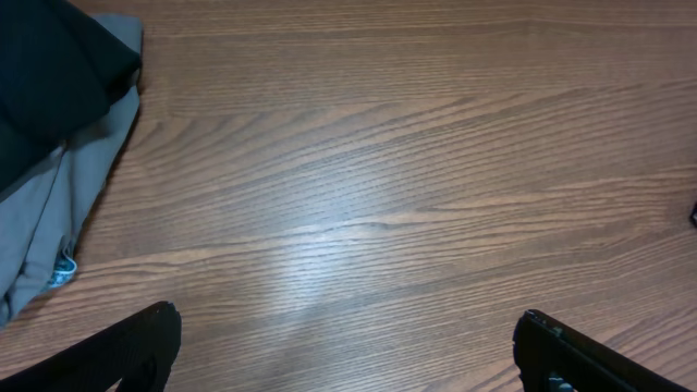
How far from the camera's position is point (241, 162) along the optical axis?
335 millimetres

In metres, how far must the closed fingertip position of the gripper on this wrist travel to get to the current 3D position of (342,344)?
0.244

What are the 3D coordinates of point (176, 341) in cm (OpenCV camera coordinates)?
(-4.8, 4.0, 9.7)

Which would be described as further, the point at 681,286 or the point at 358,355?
the point at 681,286

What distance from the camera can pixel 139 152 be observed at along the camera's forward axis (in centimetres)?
31.8

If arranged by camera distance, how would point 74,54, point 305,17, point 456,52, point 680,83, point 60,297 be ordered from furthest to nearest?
point 680,83, point 456,52, point 305,17, point 60,297, point 74,54

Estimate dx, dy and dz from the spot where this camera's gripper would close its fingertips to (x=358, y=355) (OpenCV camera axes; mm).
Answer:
(9, 110, 224)

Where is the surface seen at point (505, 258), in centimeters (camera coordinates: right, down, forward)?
(16.5, 6.5, 37.2)

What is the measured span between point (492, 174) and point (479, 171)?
16mm

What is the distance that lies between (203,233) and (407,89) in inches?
10.22

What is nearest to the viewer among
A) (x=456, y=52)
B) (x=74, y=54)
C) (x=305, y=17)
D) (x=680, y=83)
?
(x=74, y=54)

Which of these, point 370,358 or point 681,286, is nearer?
point 370,358

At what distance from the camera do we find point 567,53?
1.507 ft

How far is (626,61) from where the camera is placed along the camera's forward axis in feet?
1.573

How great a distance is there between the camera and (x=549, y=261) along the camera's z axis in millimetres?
383

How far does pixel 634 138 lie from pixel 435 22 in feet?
0.976

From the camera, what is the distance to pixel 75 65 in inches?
9.44

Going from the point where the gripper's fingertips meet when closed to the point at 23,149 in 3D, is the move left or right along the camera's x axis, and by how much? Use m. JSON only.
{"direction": "left", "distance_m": 0.201}

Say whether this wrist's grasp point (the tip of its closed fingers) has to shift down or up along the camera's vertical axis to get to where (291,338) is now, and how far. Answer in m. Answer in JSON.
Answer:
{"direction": "down", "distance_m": 0.091}

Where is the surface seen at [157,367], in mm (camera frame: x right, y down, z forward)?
(-47, 42, 86)

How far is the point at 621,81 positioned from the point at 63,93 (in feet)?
1.994

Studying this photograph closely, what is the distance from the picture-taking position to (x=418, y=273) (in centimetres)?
34.8

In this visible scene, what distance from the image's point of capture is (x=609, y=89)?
460 millimetres

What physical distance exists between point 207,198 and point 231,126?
74 mm

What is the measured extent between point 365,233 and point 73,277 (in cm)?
24.9

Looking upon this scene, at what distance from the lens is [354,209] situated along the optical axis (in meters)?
0.349

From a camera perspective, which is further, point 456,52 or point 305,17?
point 456,52
